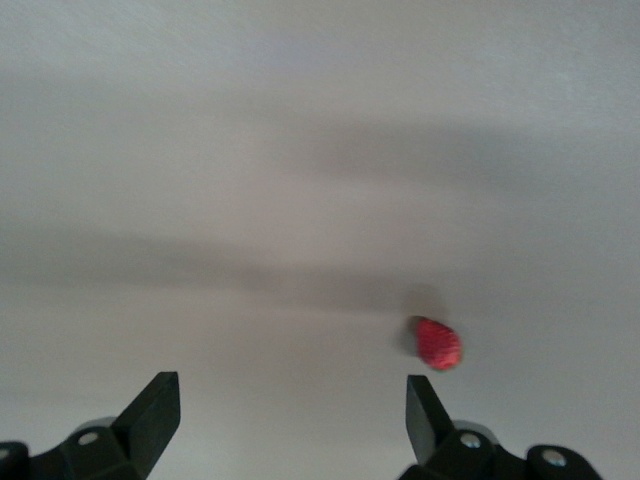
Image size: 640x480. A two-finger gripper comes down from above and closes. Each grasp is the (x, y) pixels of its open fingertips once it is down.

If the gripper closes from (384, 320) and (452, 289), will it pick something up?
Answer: No

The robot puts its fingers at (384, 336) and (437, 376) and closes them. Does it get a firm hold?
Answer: No

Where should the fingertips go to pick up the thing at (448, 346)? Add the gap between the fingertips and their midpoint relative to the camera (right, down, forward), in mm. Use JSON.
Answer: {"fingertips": [[403, 354], [468, 325]], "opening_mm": 52, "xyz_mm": [83, 72, 283]}

